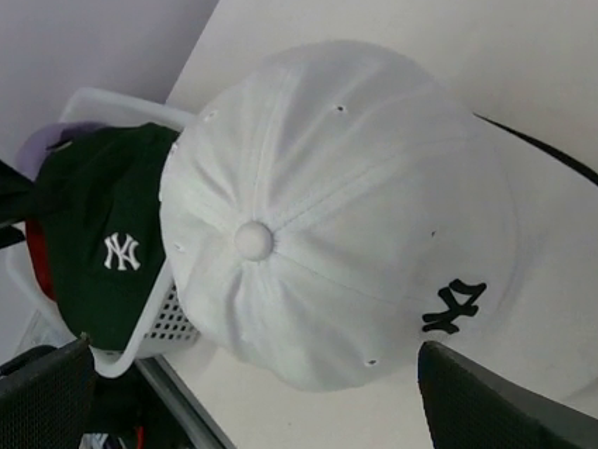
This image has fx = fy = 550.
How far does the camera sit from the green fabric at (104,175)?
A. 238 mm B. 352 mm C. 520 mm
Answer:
C
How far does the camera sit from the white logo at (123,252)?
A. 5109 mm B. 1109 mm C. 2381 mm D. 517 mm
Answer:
D
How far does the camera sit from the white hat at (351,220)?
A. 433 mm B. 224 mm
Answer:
B
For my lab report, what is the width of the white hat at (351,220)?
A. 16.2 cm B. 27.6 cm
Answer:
A
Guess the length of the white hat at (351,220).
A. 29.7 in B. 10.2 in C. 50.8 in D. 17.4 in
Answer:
B
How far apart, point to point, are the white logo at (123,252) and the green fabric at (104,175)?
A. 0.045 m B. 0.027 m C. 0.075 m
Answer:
C
